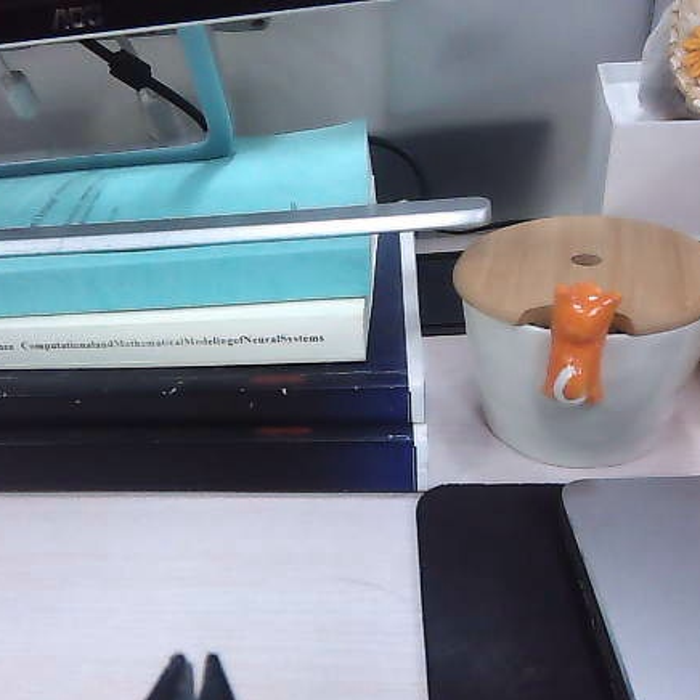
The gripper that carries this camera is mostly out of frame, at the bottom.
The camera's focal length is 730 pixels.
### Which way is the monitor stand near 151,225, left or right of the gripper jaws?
left

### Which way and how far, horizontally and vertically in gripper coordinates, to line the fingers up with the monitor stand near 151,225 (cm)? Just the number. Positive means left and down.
5.2, 3.4

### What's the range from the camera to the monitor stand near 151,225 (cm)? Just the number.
34.0

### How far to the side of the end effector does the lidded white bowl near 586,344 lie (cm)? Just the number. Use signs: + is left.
-11.7

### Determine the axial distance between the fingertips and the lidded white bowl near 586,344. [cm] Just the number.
16.9

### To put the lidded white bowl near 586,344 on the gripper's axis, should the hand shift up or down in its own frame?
down

